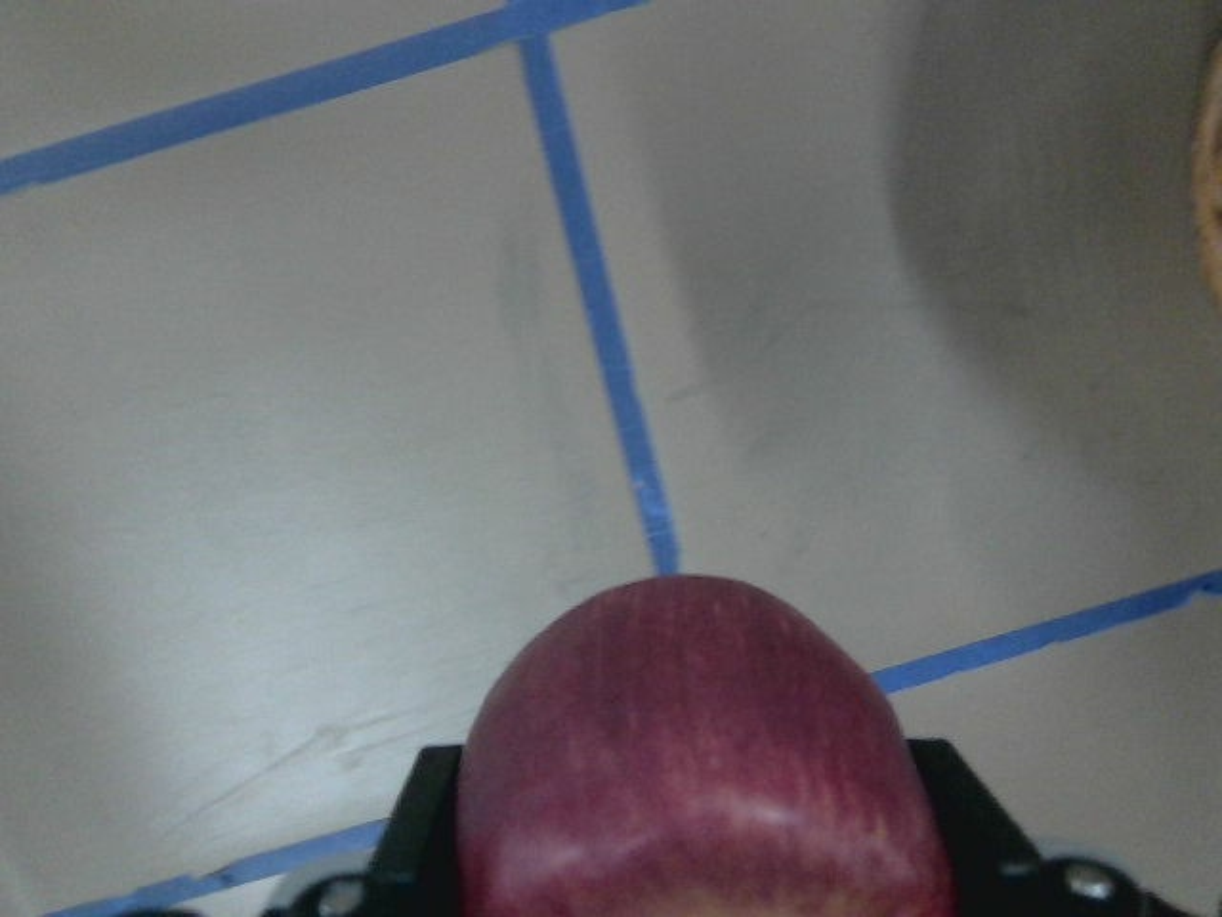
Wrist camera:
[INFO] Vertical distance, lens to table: 28 centimeters
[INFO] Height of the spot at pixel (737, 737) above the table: 18 centimeters
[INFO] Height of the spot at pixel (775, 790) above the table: 18 centimeters
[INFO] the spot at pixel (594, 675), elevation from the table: 16 centimeters
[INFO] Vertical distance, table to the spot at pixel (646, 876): 19 centimeters
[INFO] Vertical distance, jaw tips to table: 14 centimeters
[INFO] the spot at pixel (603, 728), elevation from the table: 17 centimeters
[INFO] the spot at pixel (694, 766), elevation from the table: 18 centimeters
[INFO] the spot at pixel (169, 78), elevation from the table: 0 centimeters
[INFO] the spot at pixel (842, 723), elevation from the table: 17 centimeters
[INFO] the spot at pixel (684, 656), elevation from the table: 16 centimeters
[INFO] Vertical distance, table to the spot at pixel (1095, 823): 0 centimeters
